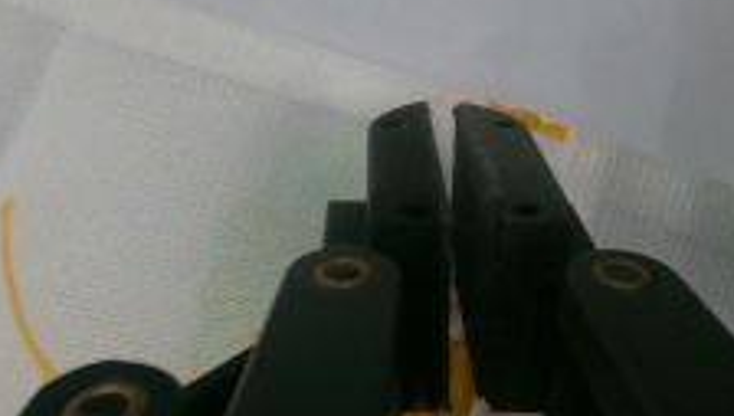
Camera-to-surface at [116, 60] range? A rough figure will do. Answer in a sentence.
That's 118 mm.

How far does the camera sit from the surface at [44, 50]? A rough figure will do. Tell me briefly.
Depth: 118 mm.

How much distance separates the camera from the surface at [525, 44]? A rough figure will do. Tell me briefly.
Depth: 122 mm.

